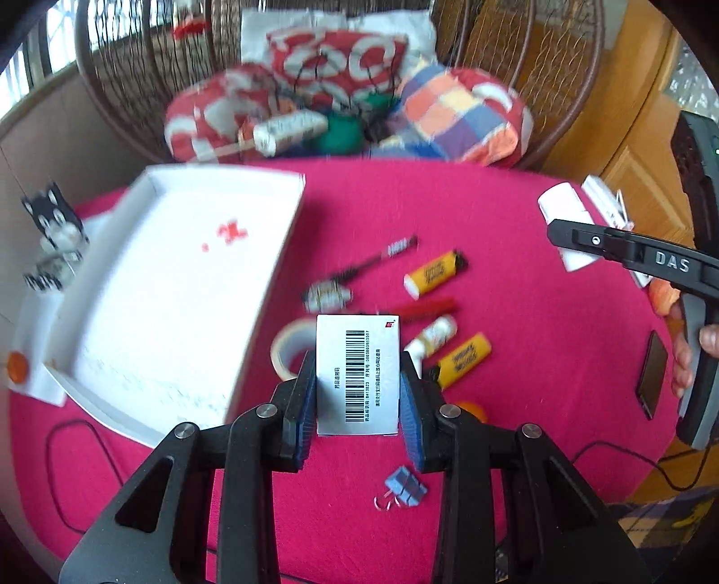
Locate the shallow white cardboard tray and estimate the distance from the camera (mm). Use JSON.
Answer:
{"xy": [179, 297], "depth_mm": 246}

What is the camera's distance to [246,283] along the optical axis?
0.864 ft

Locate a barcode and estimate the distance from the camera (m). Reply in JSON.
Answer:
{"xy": [357, 374], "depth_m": 0.102}

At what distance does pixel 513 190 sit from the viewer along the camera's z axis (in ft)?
1.277

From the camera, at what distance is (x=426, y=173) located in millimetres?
380

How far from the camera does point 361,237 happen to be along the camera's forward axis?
0.306 metres

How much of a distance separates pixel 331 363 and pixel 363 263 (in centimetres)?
19.3

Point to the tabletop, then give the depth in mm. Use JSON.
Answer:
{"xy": [516, 315], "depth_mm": 276}

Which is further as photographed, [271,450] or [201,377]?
[201,377]

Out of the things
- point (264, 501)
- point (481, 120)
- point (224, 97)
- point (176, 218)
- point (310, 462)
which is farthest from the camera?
point (481, 120)

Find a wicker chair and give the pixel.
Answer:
(516,49)

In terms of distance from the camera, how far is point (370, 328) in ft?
0.347

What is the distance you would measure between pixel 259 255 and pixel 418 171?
263 millimetres

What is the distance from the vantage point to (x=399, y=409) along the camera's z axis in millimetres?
101

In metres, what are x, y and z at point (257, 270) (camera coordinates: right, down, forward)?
(-0.102, -0.024, 0.272)

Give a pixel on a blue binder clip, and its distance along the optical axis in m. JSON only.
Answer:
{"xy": [404, 488], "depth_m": 0.180}

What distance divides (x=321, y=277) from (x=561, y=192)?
0.229 meters

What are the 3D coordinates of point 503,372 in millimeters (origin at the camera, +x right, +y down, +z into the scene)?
(148, 79, 242)

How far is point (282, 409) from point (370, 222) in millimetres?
271

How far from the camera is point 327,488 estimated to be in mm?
184

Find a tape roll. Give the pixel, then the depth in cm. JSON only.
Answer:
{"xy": [292, 345], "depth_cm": 20.8}

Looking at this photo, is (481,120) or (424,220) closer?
(424,220)

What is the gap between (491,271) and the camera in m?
0.301
